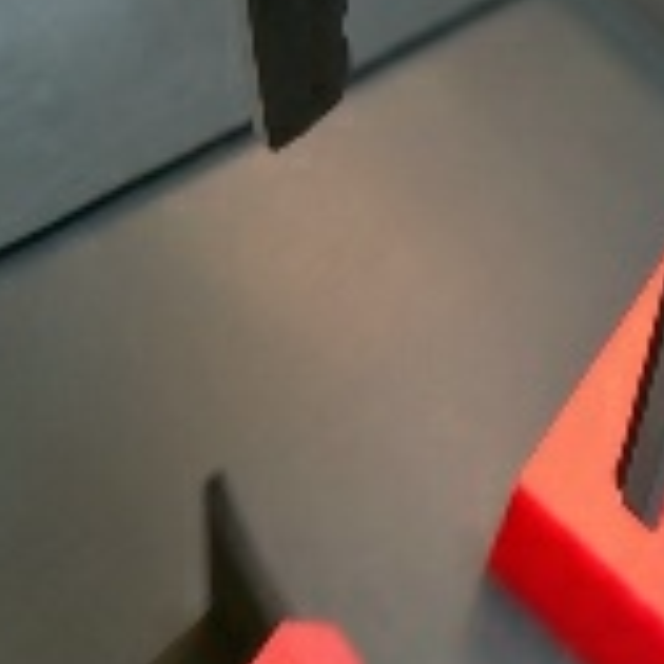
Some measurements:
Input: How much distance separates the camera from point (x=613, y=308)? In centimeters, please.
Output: 42.2 cm
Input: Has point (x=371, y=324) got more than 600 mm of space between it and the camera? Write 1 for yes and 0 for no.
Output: 0
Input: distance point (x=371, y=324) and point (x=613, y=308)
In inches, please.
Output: 5.2 in
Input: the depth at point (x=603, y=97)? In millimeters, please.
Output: 512 mm
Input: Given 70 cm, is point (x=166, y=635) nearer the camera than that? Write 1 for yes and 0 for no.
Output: 1
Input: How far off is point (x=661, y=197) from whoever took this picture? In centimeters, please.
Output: 47.1 cm
